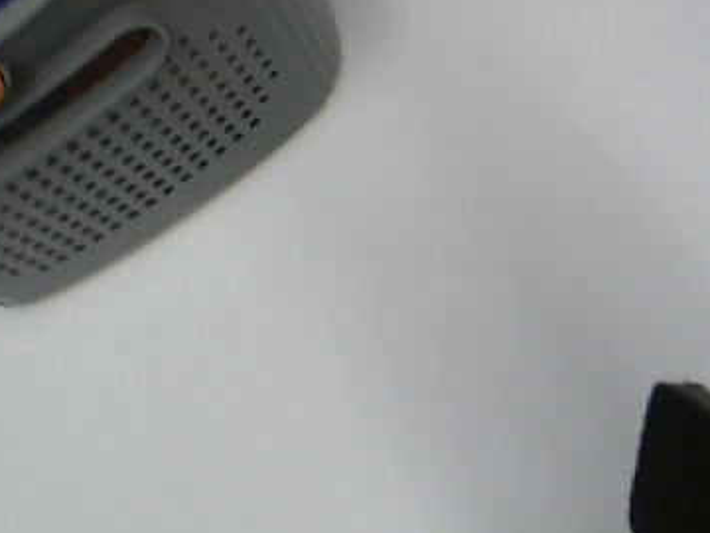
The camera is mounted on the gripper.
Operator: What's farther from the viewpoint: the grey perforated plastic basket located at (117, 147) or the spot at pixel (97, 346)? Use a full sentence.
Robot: Out of the grey perforated plastic basket located at (117, 147) and the spot at pixel (97, 346), the one further from the camera is the spot at pixel (97, 346).
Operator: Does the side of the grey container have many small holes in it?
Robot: Yes, it does.
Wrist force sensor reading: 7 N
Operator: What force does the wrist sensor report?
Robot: The wrist sensor reports a force of 7 N.
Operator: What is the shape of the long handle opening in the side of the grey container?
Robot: Oval
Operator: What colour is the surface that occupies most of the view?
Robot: White
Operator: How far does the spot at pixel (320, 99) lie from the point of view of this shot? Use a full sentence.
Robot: The estimated depth of the spot at pixel (320, 99) from the camera is 46.9 centimetres.
